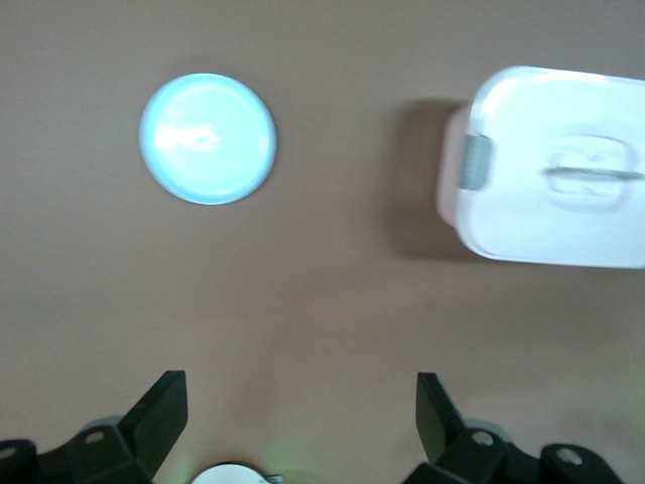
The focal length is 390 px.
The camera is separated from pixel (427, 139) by 24 inches.
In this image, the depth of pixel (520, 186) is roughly 19 inches.
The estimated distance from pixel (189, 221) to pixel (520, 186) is 18 inches.
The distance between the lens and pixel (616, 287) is 28 inches.
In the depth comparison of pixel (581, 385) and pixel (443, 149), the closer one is pixel (443, 149).
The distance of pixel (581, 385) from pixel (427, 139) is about 22 inches.
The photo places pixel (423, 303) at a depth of 26 inches.
